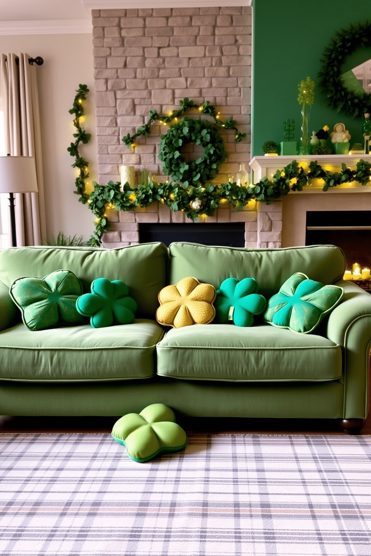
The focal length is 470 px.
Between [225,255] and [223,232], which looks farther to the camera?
[223,232]

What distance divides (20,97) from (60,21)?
811mm

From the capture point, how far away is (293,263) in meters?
2.58

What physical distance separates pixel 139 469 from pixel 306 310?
1.02m

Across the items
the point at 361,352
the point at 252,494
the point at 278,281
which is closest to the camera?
the point at 252,494

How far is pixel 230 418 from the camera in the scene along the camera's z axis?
91.3 inches

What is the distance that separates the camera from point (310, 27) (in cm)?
405

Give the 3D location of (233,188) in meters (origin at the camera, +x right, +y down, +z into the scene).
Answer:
(0.41, -0.78, 4.09)

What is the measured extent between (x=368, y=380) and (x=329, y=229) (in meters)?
2.44

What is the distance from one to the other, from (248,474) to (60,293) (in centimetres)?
127

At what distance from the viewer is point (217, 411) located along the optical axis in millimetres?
2115

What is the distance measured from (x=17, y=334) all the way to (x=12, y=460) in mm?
578

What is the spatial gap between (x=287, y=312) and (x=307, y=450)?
640 millimetres

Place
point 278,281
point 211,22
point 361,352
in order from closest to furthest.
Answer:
point 361,352
point 278,281
point 211,22

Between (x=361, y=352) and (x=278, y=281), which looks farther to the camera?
(x=278, y=281)

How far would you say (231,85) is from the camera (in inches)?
170

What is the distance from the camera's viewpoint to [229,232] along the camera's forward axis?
14.8 ft

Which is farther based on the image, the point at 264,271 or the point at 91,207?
the point at 91,207

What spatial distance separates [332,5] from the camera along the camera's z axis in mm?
4016

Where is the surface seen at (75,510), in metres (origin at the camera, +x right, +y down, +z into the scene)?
(-0.37, 0.79, 1.61)

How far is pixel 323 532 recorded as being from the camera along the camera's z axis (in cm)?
150

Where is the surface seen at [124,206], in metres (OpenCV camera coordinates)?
(-0.55, -0.65, 4.28)

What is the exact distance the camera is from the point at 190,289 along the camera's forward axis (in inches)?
97.7
